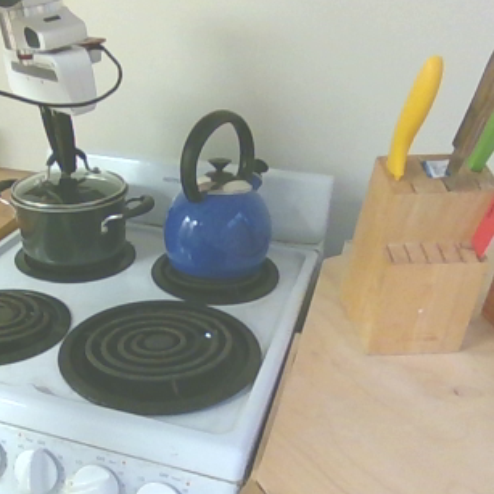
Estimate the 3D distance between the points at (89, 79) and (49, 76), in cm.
6.2
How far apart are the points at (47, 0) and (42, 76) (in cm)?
8.8
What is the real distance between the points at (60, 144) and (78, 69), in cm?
13.0
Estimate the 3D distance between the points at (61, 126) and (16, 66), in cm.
10.8
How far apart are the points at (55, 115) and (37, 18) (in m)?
0.121
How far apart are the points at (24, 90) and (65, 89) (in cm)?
14.0
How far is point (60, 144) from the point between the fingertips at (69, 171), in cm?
5.0
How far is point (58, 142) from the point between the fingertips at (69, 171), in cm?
5.1
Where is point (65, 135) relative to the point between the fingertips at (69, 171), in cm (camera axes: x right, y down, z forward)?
-0.1, -3.7, -4.4
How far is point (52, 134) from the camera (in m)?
0.878
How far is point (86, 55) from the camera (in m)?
0.760
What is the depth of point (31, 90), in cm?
85.4
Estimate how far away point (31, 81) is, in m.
0.841
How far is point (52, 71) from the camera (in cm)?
78.2
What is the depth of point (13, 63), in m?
0.871
